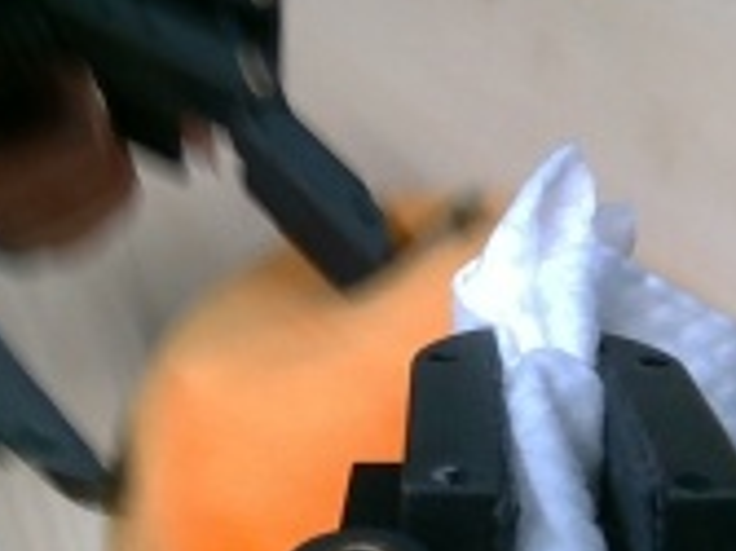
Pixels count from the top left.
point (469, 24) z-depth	39.0cm
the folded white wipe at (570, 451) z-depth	8.8cm
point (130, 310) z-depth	33.9cm
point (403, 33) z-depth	40.4cm
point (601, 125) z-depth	32.0cm
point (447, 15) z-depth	40.2cm
